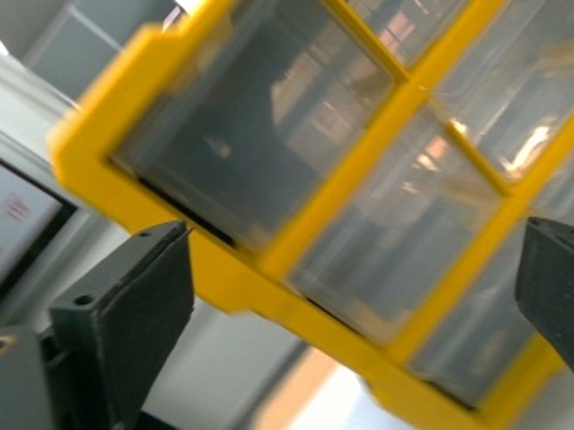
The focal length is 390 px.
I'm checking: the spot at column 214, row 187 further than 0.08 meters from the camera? Yes
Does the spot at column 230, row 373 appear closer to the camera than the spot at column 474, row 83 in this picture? No
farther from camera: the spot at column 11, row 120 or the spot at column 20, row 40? spot at column 20, row 40
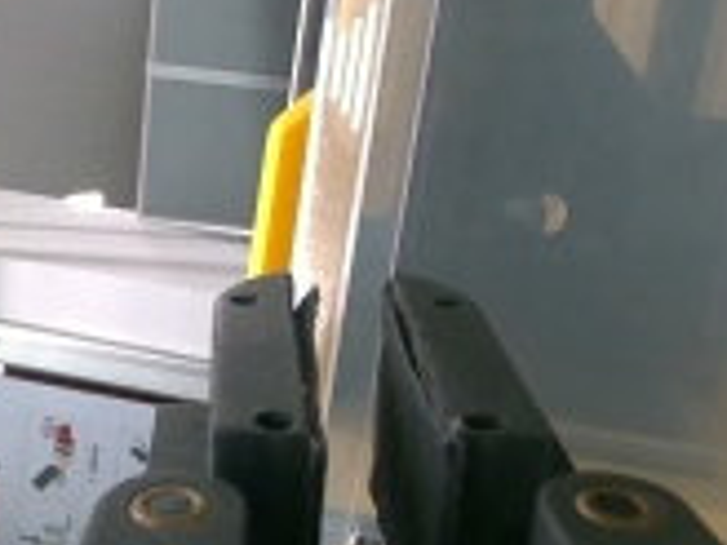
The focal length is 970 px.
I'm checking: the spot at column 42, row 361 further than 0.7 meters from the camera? Yes
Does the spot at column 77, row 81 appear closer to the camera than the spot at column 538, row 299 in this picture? No
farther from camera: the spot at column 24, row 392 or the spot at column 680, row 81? spot at column 24, row 392
